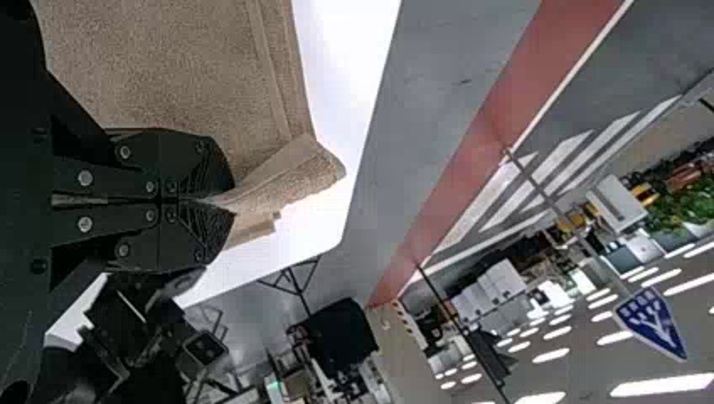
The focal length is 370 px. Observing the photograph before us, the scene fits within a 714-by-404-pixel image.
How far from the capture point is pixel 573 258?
9.569 meters

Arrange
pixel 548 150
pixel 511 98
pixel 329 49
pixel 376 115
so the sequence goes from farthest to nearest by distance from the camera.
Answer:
pixel 548 150
pixel 511 98
pixel 376 115
pixel 329 49

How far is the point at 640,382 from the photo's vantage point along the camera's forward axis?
4405 millimetres

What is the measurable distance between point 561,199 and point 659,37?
14.924 ft

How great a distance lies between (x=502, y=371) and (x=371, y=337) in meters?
1.745

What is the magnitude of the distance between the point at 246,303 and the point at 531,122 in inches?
122.55

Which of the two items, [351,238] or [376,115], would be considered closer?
[376,115]

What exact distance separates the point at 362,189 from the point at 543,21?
4.936ft

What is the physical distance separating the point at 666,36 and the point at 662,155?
707.7 cm

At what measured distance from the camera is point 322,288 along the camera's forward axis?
4.234 metres

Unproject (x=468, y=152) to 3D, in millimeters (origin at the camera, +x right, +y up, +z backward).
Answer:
(938, 405, -3062)

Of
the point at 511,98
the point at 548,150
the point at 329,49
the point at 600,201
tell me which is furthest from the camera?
the point at 600,201

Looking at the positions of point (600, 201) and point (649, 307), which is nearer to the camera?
point (649, 307)

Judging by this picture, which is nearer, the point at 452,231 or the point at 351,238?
the point at 351,238

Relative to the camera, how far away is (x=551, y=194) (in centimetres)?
626.3

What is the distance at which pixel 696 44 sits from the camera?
3.634 m

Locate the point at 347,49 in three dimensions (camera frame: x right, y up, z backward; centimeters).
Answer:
(-1.2, 18.8, -45.3)

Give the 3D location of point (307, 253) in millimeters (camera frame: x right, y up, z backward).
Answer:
(-127, -135, -933)

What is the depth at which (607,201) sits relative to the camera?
672.7 cm

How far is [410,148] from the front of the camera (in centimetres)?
249.8

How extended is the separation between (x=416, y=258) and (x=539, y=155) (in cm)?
220.0

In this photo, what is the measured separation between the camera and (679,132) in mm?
7197

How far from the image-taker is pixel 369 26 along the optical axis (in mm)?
438
